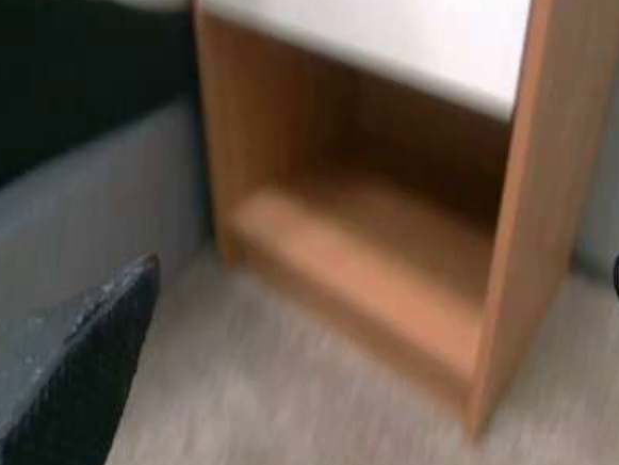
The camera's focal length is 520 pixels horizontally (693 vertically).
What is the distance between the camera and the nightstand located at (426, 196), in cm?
71.8 cm
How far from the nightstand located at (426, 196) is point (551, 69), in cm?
33.4 cm
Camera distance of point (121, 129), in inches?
23.4 in
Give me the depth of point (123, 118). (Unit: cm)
59.3 cm
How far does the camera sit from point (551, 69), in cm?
38.9 cm
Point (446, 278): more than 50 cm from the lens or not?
yes
